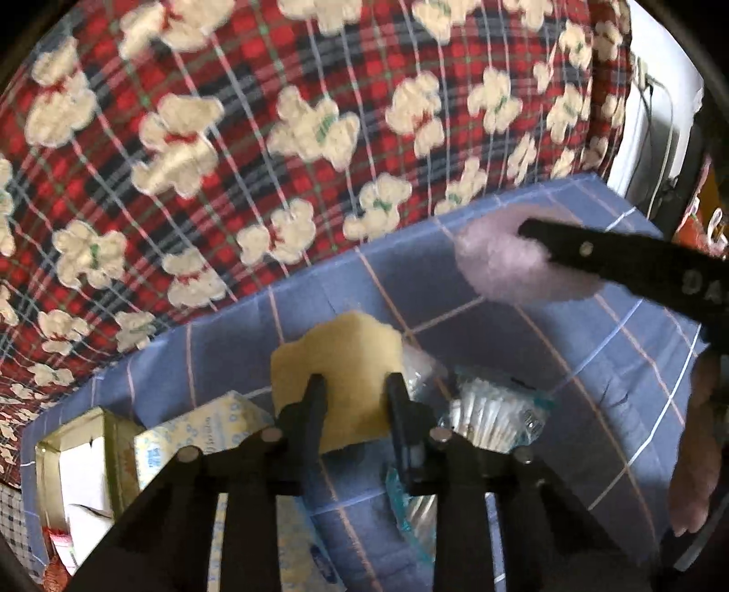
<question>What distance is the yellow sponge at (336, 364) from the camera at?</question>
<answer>4.7 inches</answer>
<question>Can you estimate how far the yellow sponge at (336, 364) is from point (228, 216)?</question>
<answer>6.0 inches</answer>
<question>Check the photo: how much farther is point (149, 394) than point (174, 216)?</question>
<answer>1.5 inches</answer>
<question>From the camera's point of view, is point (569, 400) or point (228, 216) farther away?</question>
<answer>Point (228, 216)</answer>
